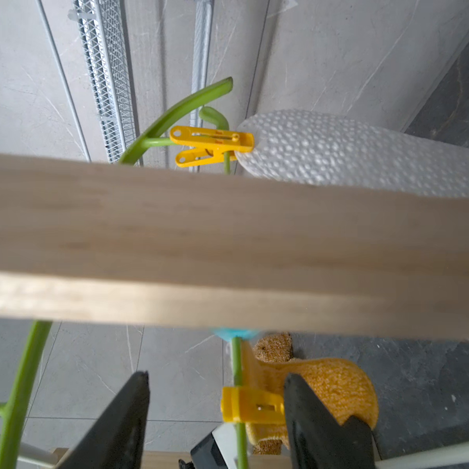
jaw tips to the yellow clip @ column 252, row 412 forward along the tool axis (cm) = 2
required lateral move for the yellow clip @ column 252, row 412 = right
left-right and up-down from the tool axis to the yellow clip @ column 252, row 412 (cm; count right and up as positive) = (2, -4)
